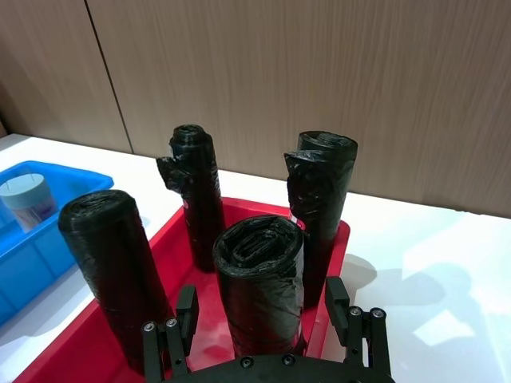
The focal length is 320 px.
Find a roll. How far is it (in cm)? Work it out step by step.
Location: (258, 254)
Edges: (219, 287), (301, 283)
Size in the image = √((301 − 219)² + (287 − 283)²) = 82 px
Physical size ≈ 4.1 cm
Depth = focal length × physical size ÷ size in the image = 320 × 4.1 ÷ 82 = 16.0 cm
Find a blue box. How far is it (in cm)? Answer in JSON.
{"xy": [36, 255], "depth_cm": 32.9}
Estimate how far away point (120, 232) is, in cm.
18.9
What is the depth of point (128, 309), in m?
0.217
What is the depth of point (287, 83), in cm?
42.2
